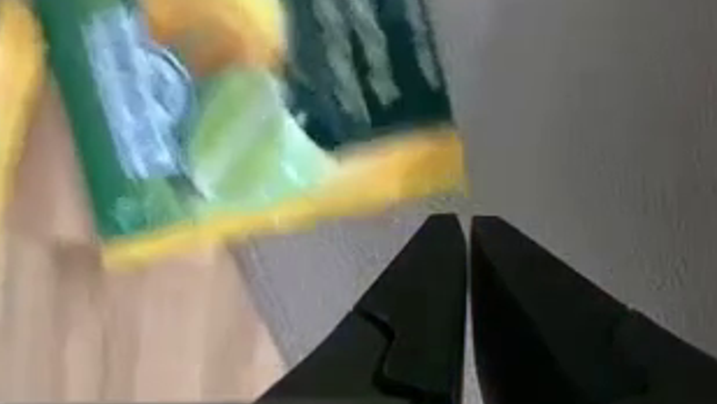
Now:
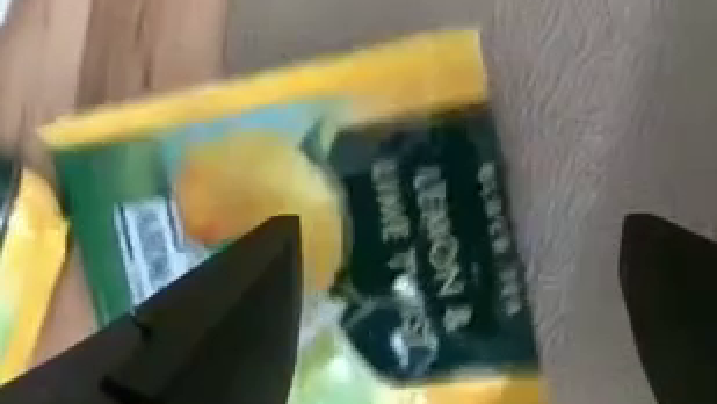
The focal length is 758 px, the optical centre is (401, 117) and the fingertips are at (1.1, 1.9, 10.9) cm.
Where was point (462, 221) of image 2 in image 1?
[384, 8]
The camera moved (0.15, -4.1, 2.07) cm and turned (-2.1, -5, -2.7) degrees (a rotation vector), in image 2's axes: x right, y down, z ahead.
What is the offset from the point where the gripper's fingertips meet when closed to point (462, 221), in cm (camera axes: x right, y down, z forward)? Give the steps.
Same point in image 1: (384, 8)
Lens distortion: small
Corrected for the turn = (384, 8) rotated by (2.1, 5, 2.7) degrees = (456, -20)
Shift in y = -20 − 221 = -241 px
Pixels from centre = -20 − 117 = -137 px
Depth = (focal length × move down − pixels from centre × move ahead) / shift = (758 × (-4.1) − (-137) × 2.07) / (-241) = (-3107.8 − (-283.59)) / (-241) = -2824.21 / (-241) = 11.7 cm
Right of the camera = (x − centre x) × depth / focal length = (462 − 401) × 11.7 / 758 = 0.9 cm
Down from the camera = (y − centre y) × depth / focal length = (221 − 117) × 11.7 / 758 = 1.6 cm
Offset = (right, down, depth) − fingertips = (0.9, 1.6, 11.7) − (1.1, 1.9, 10.9) = (-0.2, -0.3, 0.8) cm
Between the fingers? maybe
